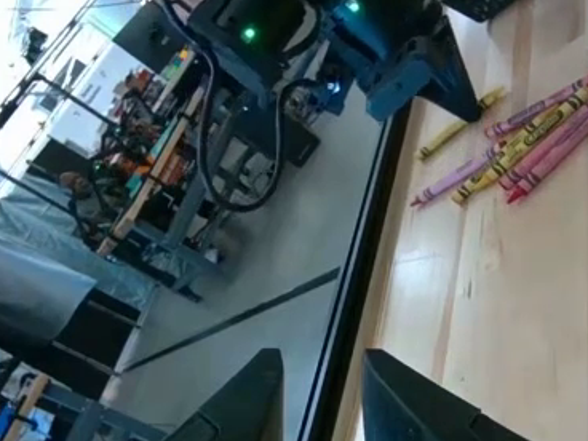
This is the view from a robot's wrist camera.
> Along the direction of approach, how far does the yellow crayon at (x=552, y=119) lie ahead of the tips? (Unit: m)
0.267
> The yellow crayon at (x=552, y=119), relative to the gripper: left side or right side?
right
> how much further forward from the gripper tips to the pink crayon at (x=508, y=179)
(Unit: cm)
26.0
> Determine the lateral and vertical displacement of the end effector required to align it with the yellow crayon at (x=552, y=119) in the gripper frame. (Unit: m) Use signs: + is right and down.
(0.172, -0.043)
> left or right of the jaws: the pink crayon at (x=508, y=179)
right
